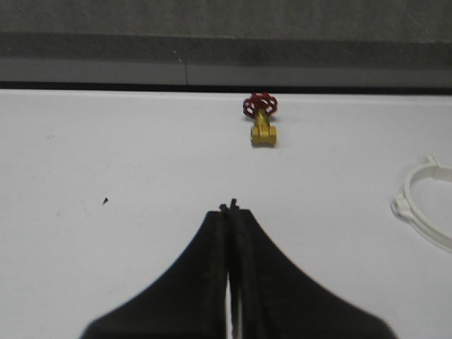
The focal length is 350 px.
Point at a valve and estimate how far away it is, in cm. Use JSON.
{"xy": [261, 105], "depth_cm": 50.6}
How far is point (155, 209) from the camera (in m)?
0.402
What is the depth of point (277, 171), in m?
0.455
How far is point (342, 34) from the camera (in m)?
0.530
